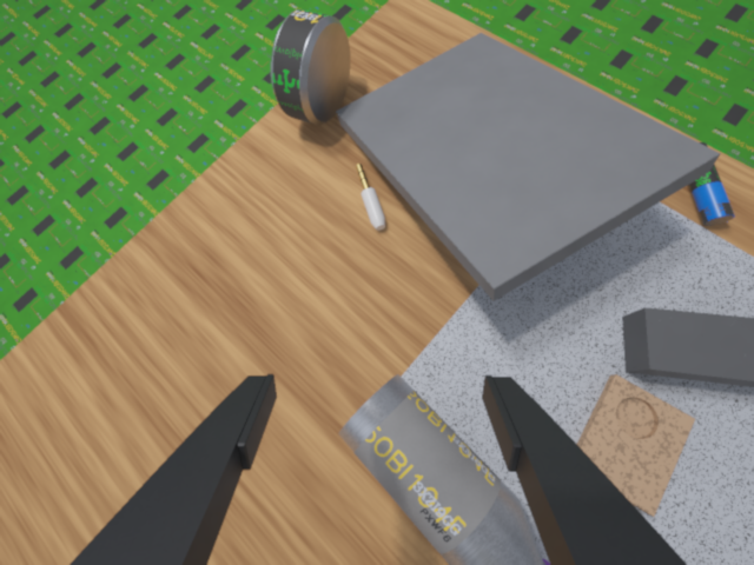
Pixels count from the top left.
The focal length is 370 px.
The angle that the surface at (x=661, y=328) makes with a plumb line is 90 deg.
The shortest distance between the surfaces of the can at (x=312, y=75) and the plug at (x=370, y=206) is 5.2 cm.
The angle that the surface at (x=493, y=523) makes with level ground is 18 deg.
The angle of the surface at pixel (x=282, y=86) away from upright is 25 deg.
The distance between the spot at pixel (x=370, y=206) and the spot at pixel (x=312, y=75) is 11.4 cm.
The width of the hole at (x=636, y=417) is 2.7 cm.
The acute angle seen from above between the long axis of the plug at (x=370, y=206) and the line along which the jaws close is 72 deg.
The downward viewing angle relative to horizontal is 72 deg.
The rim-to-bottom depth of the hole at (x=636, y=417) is 0.5 cm.
